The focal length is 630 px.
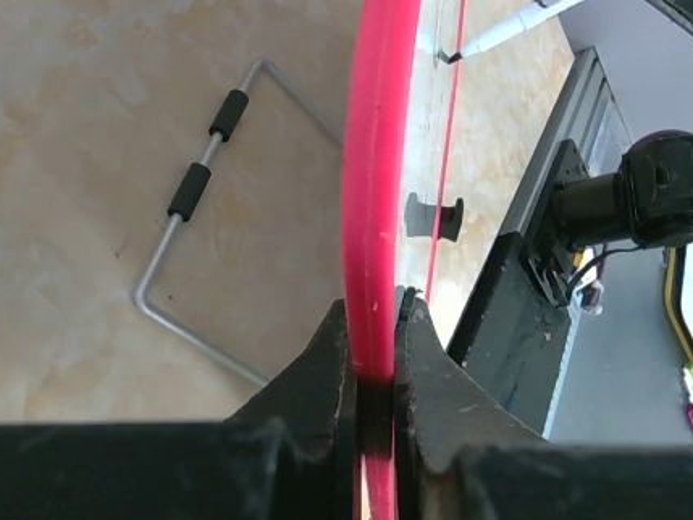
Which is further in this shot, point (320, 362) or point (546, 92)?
point (546, 92)

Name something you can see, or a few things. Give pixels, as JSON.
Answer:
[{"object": "wire stand", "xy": [189, 189]}]

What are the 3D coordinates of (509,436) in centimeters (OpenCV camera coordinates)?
(2.0, 2.2, 7.8)

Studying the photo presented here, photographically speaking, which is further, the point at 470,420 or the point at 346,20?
the point at 346,20

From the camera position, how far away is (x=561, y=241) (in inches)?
22.70

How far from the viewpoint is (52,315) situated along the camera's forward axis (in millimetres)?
232

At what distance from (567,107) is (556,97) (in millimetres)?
18

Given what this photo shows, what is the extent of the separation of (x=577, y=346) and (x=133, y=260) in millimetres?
461

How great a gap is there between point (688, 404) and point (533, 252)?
0.515 metres

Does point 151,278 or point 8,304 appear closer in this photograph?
point 8,304

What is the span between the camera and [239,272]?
300 millimetres

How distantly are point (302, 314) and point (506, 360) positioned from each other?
217mm

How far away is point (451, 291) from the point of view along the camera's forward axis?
0.445 metres

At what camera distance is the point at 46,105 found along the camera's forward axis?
0.240 metres

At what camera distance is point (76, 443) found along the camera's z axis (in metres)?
0.038

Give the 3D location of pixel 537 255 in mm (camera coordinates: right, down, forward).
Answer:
(165, -4, 539)

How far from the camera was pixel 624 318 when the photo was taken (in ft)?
2.338

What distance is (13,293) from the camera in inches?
8.79
